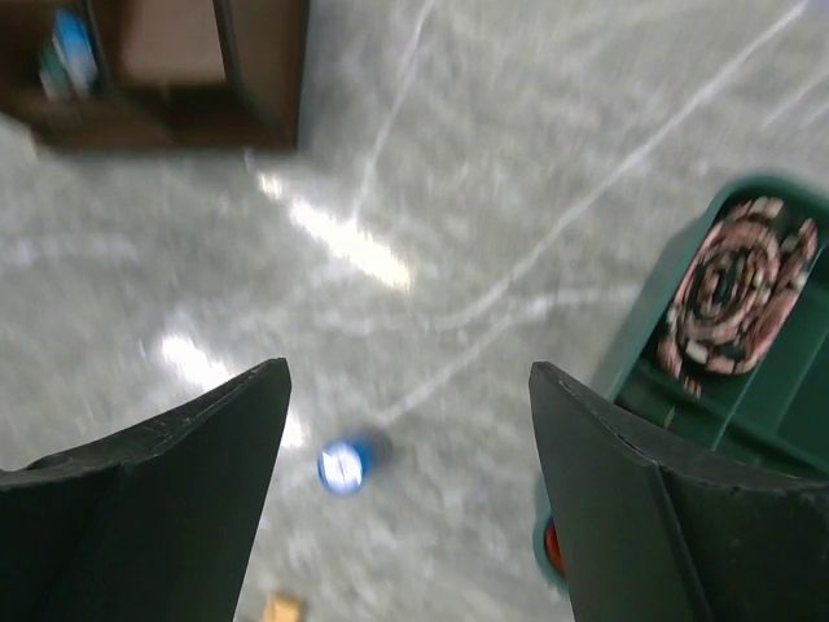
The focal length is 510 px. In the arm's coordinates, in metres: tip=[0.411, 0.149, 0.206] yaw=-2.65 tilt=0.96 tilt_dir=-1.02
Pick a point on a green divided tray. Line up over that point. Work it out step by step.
Green divided tray: at (764, 417)
Where the gripper would land: (445, 358)
Error right in the picture ≈ 0.203 m
Error up in the picture ≈ -0.037 m
Picture right, in the arm's axes = (cos(yaw), sin(yaw)) = (cos(-2.65), sin(-2.65)) = (-0.882, -0.472)
Picture up, in the arm's axes = (-sin(yaw), cos(yaw)) = (0.472, -0.882)
Move = error right * picture right + error up * picture up = 0.203 * (-0.882, -0.472) + (-0.037) * (0.472, -0.882) = (-0.197, -0.063) m
Goal = tip + move = (0.411, 0.149) + (-0.197, -0.063) = (0.214, 0.086) m
Length of the move = sqrt((-0.197)^2 + (-0.063)^2) = 0.207 m
Lined up to begin with (within 0.02 m)? 0.207 >= 0.02, so no
